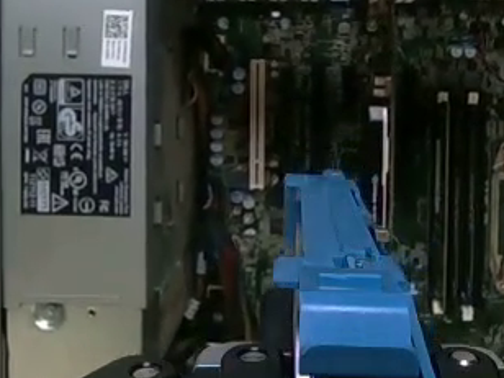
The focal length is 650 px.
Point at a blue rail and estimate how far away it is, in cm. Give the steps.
Location: (357, 315)
Opposite edges: (298, 340), (416, 318)
Apparent size = √((416 − 298)² + (340 − 318)²) = 120 px
True size ≈ 2.1 cm
Depth = focal length × true size ÷ apparent size = 650 × 2.1 ÷ 120 = 11.4 cm
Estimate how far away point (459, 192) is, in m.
0.440
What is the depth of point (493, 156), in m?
0.440
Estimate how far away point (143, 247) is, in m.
0.297
